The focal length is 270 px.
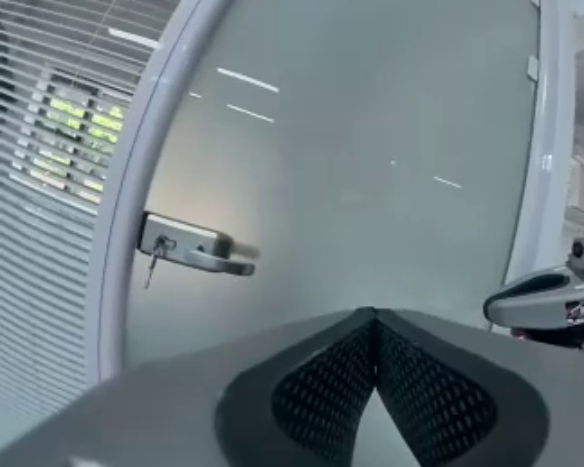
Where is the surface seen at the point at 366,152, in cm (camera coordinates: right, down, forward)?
(14.7, -16.3, 51.7)

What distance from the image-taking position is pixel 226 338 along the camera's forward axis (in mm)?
561

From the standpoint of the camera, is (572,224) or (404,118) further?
(572,224)

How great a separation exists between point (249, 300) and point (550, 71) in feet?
3.42

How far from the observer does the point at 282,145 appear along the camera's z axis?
503 mm

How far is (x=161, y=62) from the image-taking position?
1.378ft

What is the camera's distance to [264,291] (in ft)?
1.80

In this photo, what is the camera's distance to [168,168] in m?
0.50

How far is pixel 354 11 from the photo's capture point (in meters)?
0.45

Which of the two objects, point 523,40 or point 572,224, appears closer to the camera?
point 523,40

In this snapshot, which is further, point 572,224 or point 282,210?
point 572,224

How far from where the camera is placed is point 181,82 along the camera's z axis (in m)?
0.45

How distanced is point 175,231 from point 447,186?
22.66 inches

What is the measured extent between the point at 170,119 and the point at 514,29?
952 mm

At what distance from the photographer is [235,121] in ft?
1.61

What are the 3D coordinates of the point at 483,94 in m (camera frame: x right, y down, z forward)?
(0.475, -0.349, 0.510)

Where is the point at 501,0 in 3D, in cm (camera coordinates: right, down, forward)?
(58.8, -69.5, 45.6)

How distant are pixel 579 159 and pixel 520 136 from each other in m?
3.33

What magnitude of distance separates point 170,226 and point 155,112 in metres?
0.20

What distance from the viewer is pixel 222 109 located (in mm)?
485

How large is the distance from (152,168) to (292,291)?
0.34 m
